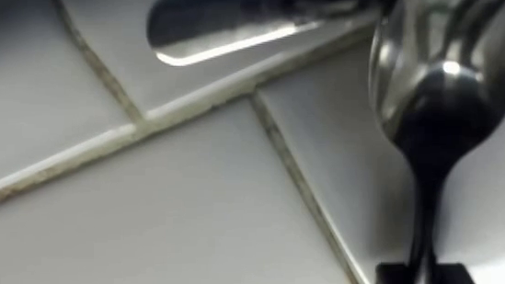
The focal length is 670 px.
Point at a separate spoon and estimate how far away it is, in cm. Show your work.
Position in the image: (453, 34)
Opposite edges: (370, 91), (485, 139)
Span in the image = sqrt((485 - 370)^2 + (139 - 91)^2) = 125 px
Physical span: about 2.7 cm
Distance = focal length * physical span / span in the image = 670 * 2.7 / 125 = 14.5 cm
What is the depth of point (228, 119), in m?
0.157
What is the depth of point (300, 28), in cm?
14.1
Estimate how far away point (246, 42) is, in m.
0.143
